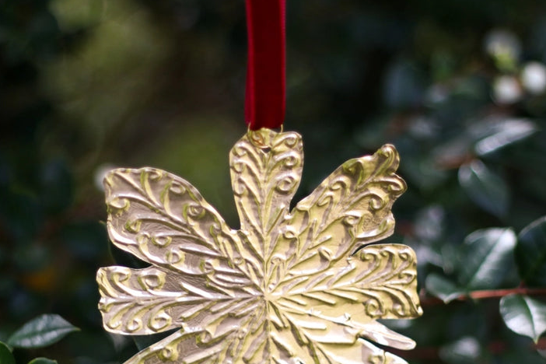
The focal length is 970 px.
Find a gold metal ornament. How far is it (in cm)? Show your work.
Position in the image: (260, 302)
Endpoints: (109, 330), (414, 257)
Span in pixels = √((414 - 109)² + (330 - 257)²) = 314 px
Actual span ≈ 7.7 cm
Depth = focal length · actual span / span in pixels = 970 · 7.7 / 314 = 23.8 cm
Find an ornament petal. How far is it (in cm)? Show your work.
Position in the image: (159, 300)
Endpoints: (100, 297), (251, 306)
Span in pixels = √((251 - 100)² + (306 - 297)²) = 151 px
Actual span ≈ 3.6 cm
Depth = focal length · actual span / span in pixels = 970 · 3.6 / 151 = 23.1 cm
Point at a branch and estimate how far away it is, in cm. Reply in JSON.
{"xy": [495, 294], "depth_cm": 25.1}
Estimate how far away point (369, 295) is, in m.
0.24
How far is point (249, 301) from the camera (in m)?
0.24
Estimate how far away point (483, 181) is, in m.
0.30
